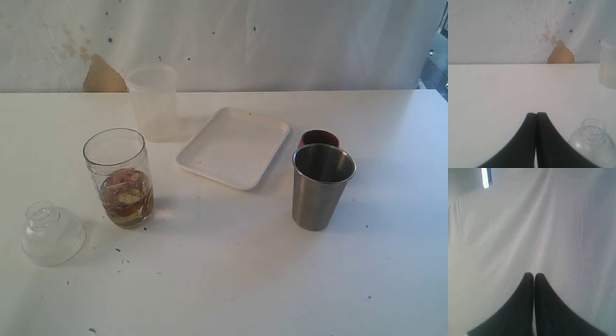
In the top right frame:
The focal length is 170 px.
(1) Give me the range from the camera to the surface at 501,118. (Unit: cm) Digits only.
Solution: 43
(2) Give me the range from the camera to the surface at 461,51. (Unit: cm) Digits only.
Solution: 72
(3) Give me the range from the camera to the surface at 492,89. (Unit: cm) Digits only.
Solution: 55
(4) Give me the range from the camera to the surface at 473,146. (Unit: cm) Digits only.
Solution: 36
